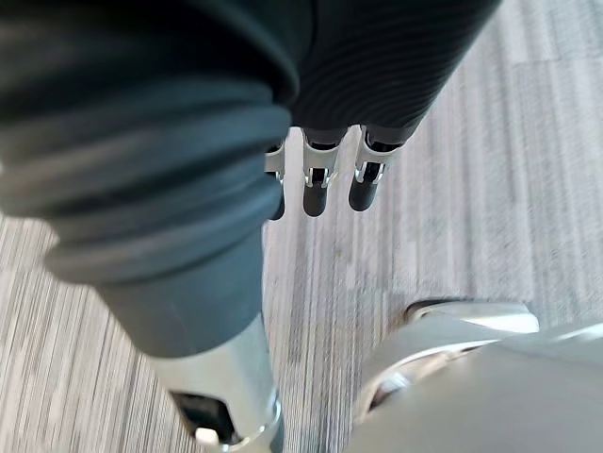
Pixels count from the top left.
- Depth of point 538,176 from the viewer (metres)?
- 0.492 metres.
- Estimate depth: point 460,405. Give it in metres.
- 0.203 metres.
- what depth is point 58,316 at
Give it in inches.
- 31.5 inches.
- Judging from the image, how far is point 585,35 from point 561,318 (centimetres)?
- 52.1 centimetres.
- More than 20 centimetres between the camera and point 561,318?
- Yes.
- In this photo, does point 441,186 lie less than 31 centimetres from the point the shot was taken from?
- No.
